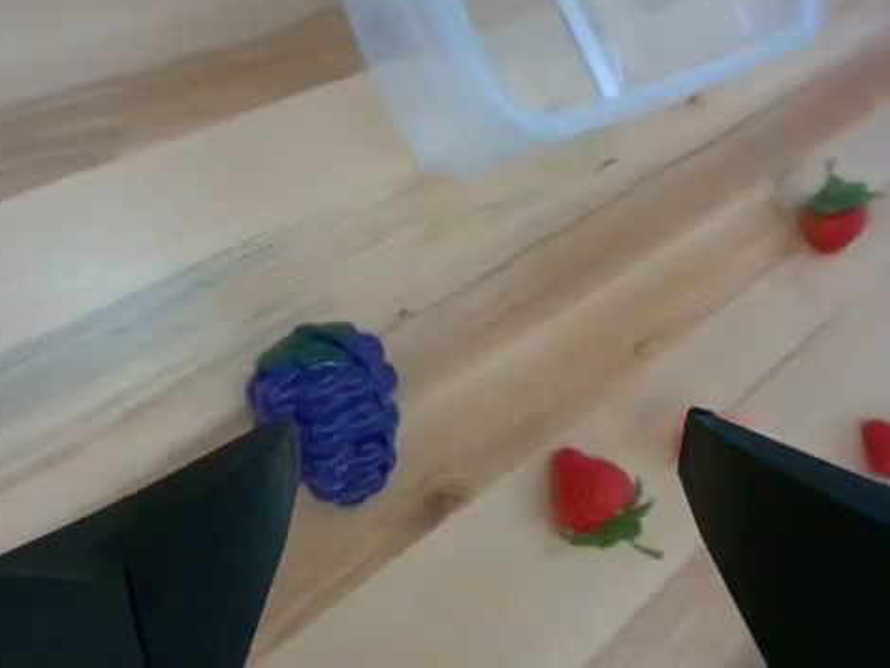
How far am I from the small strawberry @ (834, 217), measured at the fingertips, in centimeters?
roughly 31.9 centimeters

